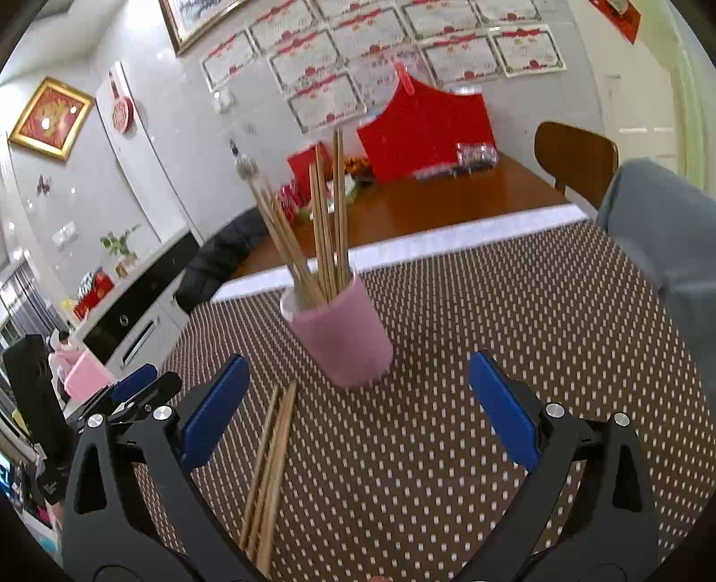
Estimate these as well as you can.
Q: Would you say the point at [302, 199] or the point at [235, 421] is farther from the camera? Use a full sentence.
A: Looking at the point at [302, 199] and the point at [235, 421], the one further back is the point at [302, 199].
Q: Would you say the point at [303, 385] or the point at [496, 494] is farther from the camera? Use a full sentence.
A: Looking at the point at [303, 385] and the point at [496, 494], the one further back is the point at [303, 385].
Q: Would you say the point at [560, 235] or the point at [556, 318] is farther from the camera? Use a full sentence.
A: Looking at the point at [560, 235] and the point at [556, 318], the one further back is the point at [560, 235].
Q: How far does the point at [228, 202] lie from the point of view of this shot? Use a full sentence.
A: The depth of the point at [228, 202] is 123.1 centimetres.
